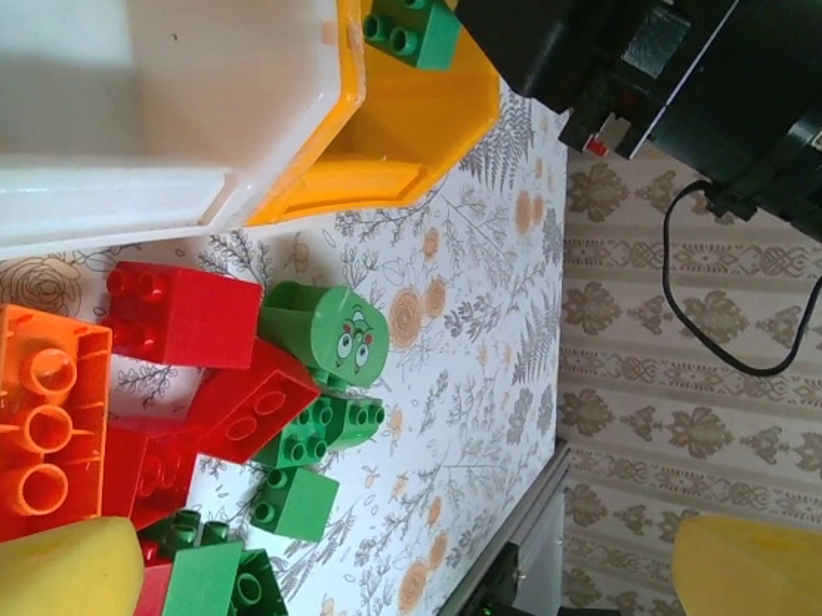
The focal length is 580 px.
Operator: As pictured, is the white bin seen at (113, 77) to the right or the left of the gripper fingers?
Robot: left
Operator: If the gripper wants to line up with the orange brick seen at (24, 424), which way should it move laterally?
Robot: left
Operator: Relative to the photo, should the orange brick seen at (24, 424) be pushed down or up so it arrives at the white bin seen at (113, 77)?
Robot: up
